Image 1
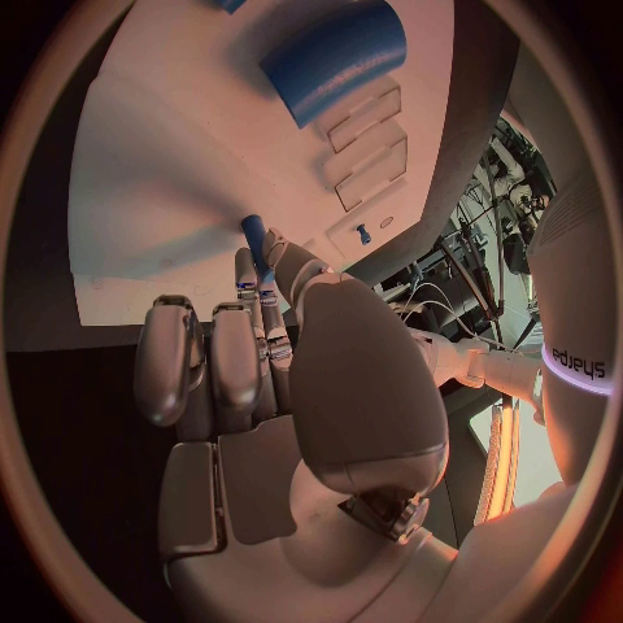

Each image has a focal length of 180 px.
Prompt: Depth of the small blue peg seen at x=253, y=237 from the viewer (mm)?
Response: Looks like 126 mm.

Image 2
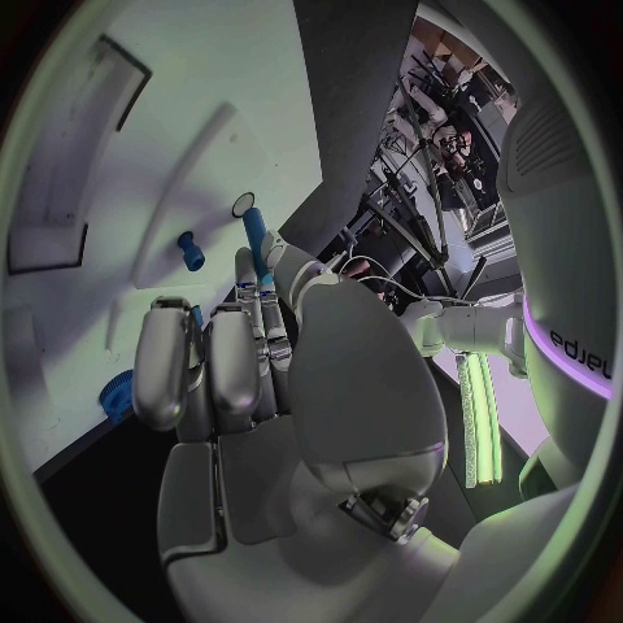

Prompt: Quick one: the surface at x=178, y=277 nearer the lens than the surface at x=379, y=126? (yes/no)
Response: yes

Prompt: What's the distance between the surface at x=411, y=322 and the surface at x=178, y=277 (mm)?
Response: ~466 mm

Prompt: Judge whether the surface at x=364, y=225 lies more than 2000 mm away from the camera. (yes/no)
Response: no

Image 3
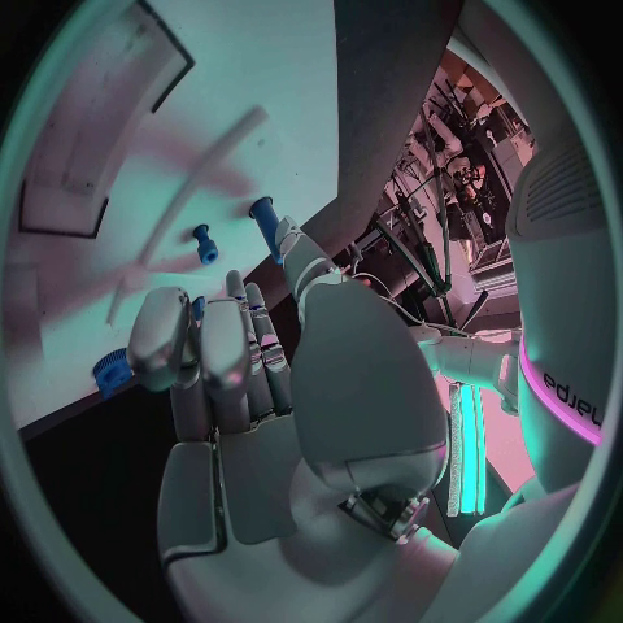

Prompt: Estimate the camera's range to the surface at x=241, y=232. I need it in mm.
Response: Roughly 150 mm from the viewpoint.

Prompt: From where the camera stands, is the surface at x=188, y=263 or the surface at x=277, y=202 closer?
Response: The surface at x=188, y=263, I think.

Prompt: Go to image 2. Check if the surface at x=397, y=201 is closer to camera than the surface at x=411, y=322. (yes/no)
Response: no

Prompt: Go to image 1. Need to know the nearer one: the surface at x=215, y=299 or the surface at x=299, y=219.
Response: The nearer one is the surface at x=299, y=219.

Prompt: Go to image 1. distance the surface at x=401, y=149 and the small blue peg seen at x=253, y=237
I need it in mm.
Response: My estimate is 131 mm.

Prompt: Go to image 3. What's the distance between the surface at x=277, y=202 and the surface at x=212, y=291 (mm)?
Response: I get 121 mm.

